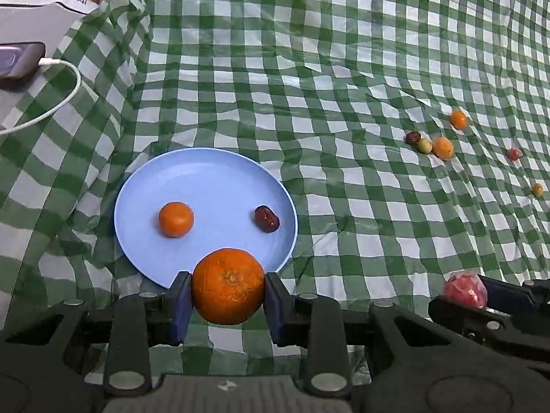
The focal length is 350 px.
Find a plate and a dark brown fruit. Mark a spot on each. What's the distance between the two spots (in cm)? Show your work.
Plate: pixel (223, 185), depth ≈ 42.3 cm
Dark brown fruit: pixel (267, 220), depth ≈ 38.5 cm
Gap in the image plane ≈ 6.4 cm
Depth gap = 42.3 − 38.5 = 3.8 cm
Total distance = √(gap in the image plane² + depth gap²) = √(6.4² + 3.8²) = 7.4 cm
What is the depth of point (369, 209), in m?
0.435
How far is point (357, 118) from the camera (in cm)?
55.7
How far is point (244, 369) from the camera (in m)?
0.279
